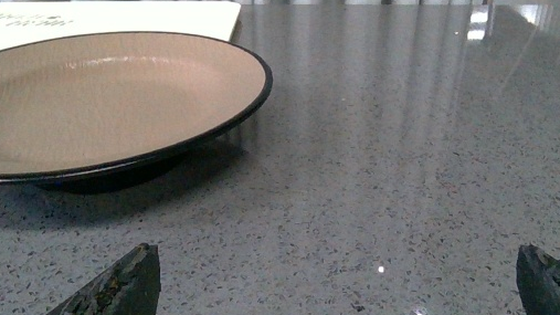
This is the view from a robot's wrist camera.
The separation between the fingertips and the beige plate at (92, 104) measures 27.8 cm.
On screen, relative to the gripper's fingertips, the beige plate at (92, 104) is higher.
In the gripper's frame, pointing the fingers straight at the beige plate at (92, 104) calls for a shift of 15.7 cm left and 5.7 cm down.
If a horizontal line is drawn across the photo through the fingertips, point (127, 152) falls above it.
